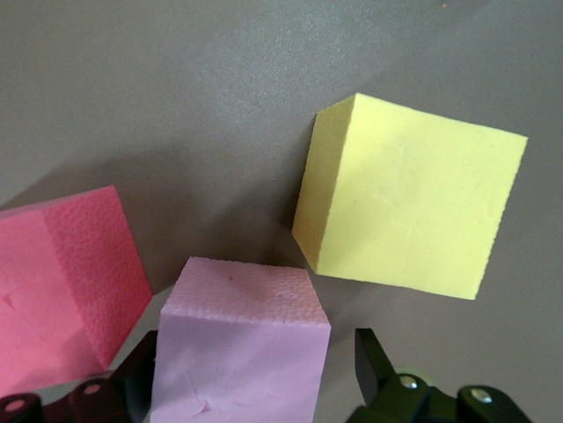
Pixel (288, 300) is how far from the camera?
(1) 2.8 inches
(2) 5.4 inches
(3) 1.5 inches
2
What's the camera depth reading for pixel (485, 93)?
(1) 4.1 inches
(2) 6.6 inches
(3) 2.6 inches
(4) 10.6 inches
2
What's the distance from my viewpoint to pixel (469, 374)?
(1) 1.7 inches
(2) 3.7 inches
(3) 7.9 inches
3
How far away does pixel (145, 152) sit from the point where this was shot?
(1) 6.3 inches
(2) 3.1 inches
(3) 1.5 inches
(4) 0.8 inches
1
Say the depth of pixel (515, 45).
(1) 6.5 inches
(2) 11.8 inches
1
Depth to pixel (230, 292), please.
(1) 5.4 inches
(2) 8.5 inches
1
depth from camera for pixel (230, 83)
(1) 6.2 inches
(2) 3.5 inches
1
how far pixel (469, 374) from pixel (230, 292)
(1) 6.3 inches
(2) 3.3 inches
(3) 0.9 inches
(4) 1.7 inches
1
